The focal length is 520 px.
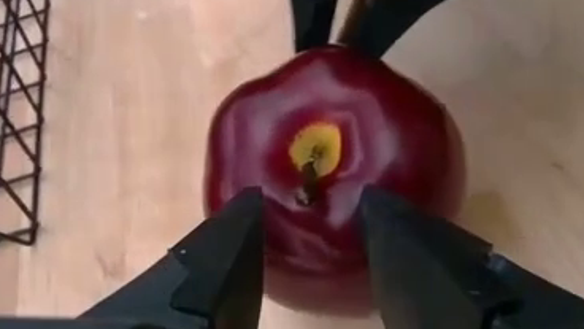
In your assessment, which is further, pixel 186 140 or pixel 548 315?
pixel 186 140

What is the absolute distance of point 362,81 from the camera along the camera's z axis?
0.122m

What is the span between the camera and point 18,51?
0.895ft

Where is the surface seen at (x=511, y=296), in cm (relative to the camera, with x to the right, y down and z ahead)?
(2.7, 1.6, 6.4)

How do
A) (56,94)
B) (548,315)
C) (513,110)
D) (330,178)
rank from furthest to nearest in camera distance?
(56,94)
(513,110)
(330,178)
(548,315)

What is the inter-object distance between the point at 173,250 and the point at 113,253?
0.138 meters

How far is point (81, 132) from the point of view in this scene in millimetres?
238

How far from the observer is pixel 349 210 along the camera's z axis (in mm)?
115

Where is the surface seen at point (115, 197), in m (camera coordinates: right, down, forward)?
(-0.075, 0.014, 0.217)

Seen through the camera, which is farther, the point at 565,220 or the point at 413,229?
the point at 565,220

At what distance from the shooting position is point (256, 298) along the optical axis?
3.57 inches

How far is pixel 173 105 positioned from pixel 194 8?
0.061m

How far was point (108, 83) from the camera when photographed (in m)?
0.250

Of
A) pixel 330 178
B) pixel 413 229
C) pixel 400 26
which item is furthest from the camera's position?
pixel 400 26

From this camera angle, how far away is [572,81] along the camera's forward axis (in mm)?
198

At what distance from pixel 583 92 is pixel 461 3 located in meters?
0.065

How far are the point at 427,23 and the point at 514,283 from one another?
0.180 metres

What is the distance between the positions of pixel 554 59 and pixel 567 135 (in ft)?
0.116

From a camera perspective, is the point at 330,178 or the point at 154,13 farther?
the point at 154,13

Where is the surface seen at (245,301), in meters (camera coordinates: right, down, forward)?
(-0.007, 0.021, 0.080)

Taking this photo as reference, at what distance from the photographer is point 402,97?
0.122 m

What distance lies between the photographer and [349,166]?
11.6cm

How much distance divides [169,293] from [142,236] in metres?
0.148
